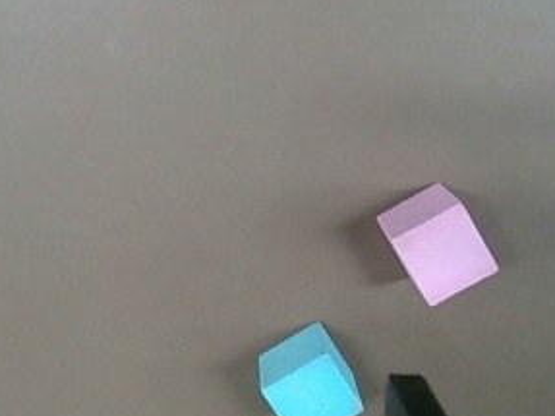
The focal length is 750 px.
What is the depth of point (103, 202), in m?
0.626
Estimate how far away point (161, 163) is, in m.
0.620
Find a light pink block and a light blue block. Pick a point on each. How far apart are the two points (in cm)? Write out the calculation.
Light pink block: at (436, 240), depth ≈ 56.5 cm
Light blue block: at (308, 380), depth ≈ 58.8 cm
Difference across the image ≈ 14.7 cm
Depth difference = 58.8 - 56.5 = 2.3 cm
Straight-line distance = sqrt(difference across the image^2 + depth difference^2) = sqrt(14.7^2 + 2.3^2) = 14.9 cm
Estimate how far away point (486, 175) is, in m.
0.617
